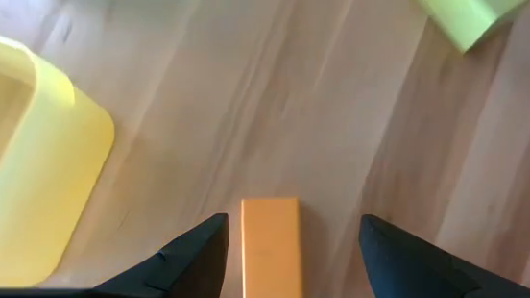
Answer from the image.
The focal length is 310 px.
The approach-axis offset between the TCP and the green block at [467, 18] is eight centimetres.
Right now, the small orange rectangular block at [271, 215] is four centimetres from the gripper tips.
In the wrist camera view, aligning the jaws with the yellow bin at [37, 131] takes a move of eleven centimetres to the left and three centimetres up.
